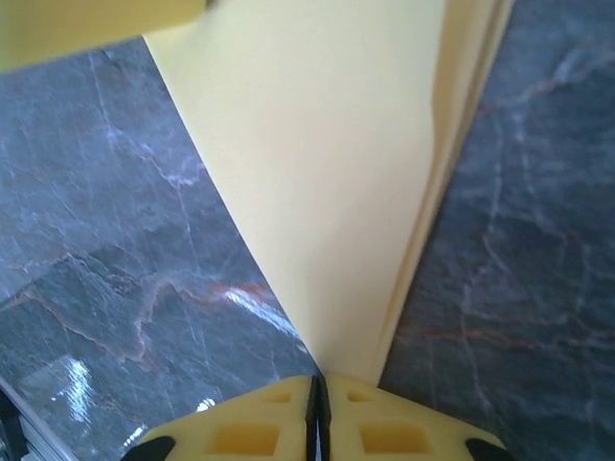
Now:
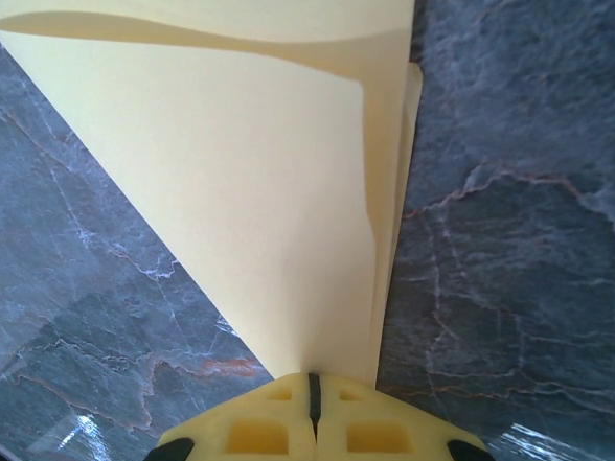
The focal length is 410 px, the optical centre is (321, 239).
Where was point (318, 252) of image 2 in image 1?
[364, 154]
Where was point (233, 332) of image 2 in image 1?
[248, 253]
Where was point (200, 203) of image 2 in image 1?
[241, 92]
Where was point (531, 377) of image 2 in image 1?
[588, 325]
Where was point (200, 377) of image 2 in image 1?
[203, 304]
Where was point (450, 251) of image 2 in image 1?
[520, 159]
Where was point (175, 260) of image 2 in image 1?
[201, 165]
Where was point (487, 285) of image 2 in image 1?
[558, 204]
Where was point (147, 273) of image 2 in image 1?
[170, 179]
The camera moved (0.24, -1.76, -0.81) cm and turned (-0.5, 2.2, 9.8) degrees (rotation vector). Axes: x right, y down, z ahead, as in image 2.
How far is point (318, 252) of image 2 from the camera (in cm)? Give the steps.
In image 1: (364, 154)
Lens distortion: small
Corrected for the turn = (364, 154) rotated by (0.5, -2.2, -9.8) degrees = (333, 146)
Disparity in y = 146 − 252 = -106 px
Pixels from centre = 146 − 239 = -93 px
Depth = (focal length × move down − pixels from centre × move ahead) / disparity = (410 × (-1.76) − (-93) × (-0.81)) / (-106) = (-721.6 − 75.33) / (-106) = -796.93 / (-106) = 7.5 cm
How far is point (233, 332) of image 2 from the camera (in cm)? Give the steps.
In image 1: (248, 253)
Lens distortion: small
Corrected for the turn = (248, 253) rotated by (0.5, -2.2, -9.8) degrees = (235, 263)
Disparity in y = 263 − 332 = -69 px
Pixels from centre = 263 − 239 = 24 px
Depth = (focal length × move down − pixels from centre × move ahead) / disparity = (410 × (-1.76) − 24 × (-0.81)) / (-69) = (-721.6 − (-19.44)) / (-69) = -702.16 / (-69) = 10.2 cm
